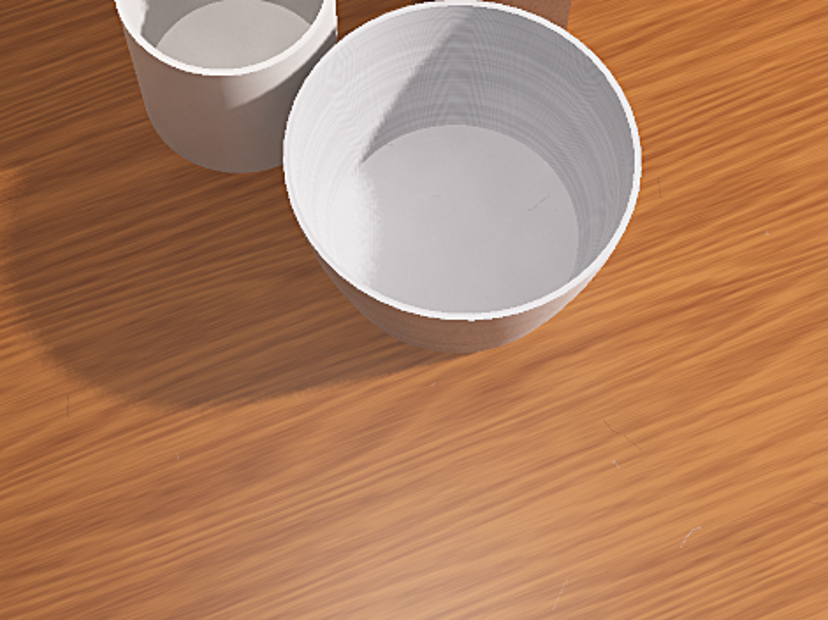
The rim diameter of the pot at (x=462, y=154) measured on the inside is 4.8 inches.
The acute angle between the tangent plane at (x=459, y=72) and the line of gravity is 13 deg.
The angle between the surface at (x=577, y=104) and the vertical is 11 deg.
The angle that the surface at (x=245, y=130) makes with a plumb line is 0 deg.
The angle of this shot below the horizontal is 67 deg.
